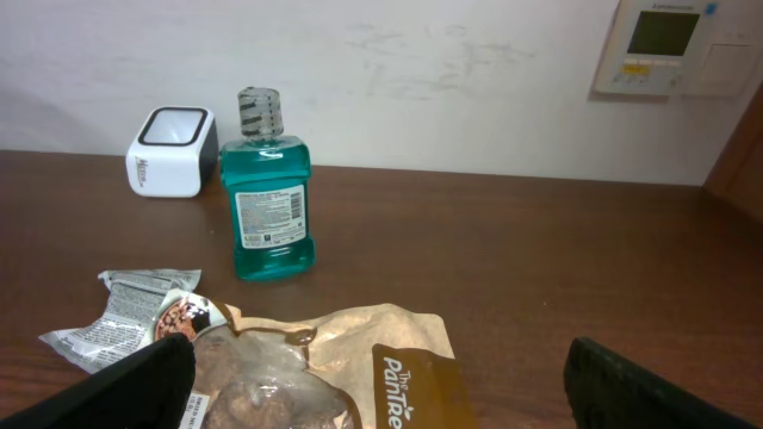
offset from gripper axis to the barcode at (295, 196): 75 mm to the left and 58 mm down
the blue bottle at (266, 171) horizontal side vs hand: left
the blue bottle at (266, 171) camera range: 320 mm
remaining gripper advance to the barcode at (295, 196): 247 mm
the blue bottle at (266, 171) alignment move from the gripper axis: 94 mm to the left and 30 mm down
